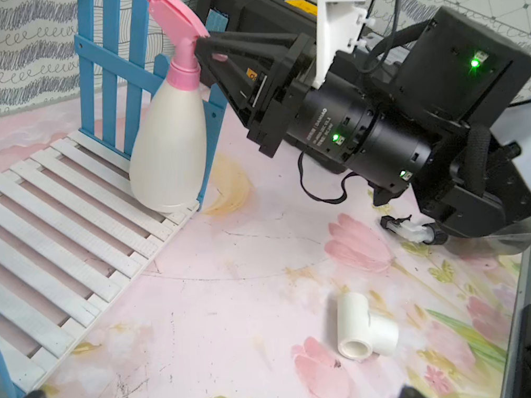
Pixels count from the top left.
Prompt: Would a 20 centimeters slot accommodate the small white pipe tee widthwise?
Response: Yes.

